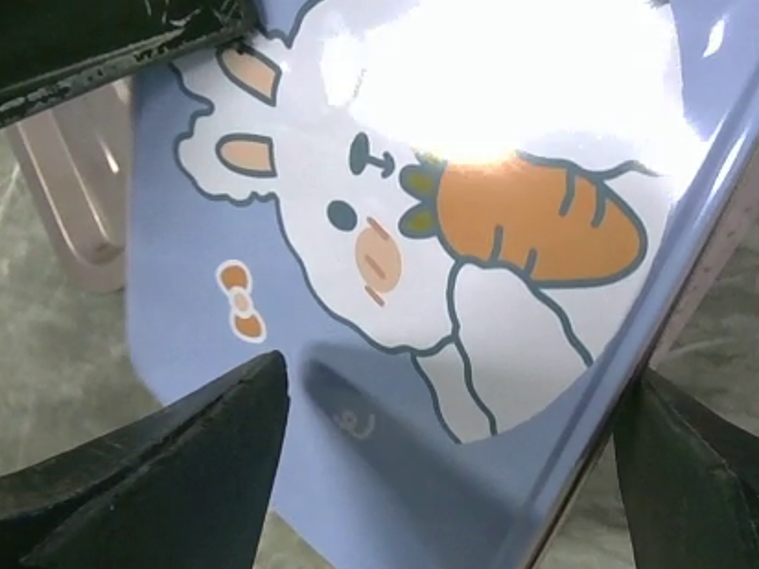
* **fingertips → the lid:** 0.044 m.
